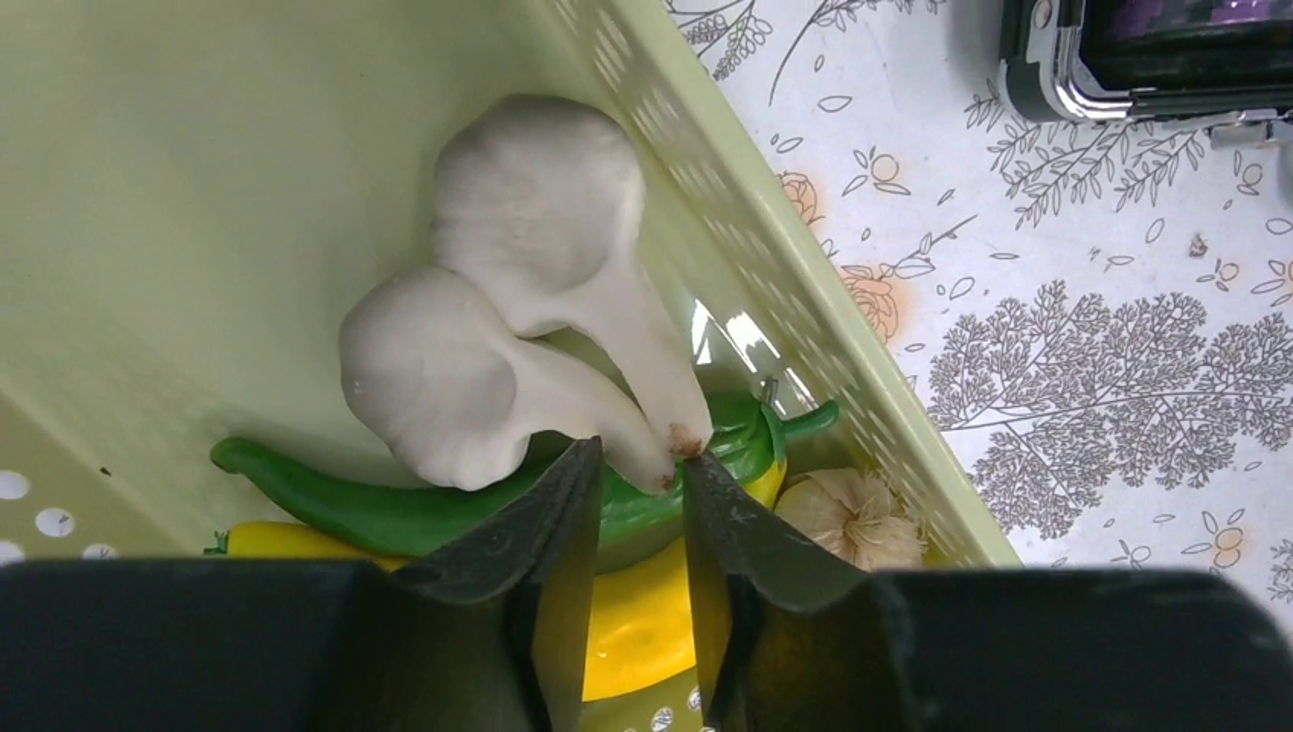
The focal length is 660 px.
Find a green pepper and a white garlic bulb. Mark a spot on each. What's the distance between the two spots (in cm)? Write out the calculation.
Green pepper: pixel (397, 522), depth ≈ 18.6 cm
White garlic bulb: pixel (837, 504), depth ≈ 18.3 cm
Difference across the image ≈ 12.5 cm
Depth difference = 18.6 − 18.3 = 0.3 cm
Straight-line distance = √(difference across the image² + depth difference²) = √(12.5² + 0.3²) = 12.5 cm
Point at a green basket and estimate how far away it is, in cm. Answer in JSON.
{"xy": [226, 130], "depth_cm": 17.1}
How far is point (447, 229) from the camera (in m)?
0.160
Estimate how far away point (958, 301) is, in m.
0.197
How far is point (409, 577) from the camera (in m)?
0.072
